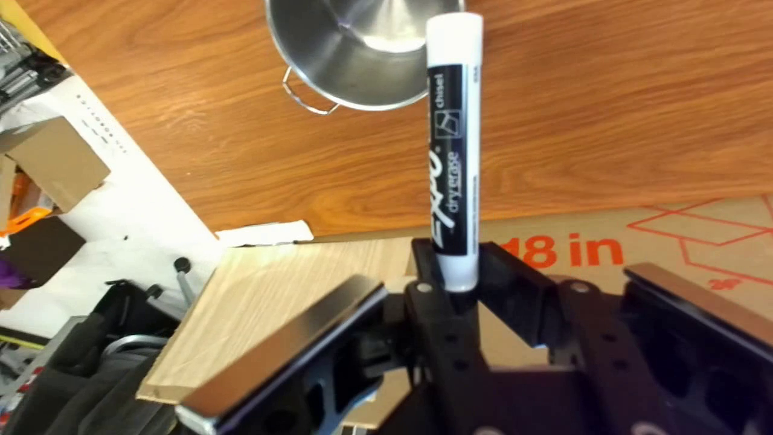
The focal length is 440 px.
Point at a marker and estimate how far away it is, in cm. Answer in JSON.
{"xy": [456, 151], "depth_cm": 13.9}
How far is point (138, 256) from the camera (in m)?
2.130
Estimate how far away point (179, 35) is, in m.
0.328
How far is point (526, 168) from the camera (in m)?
0.331
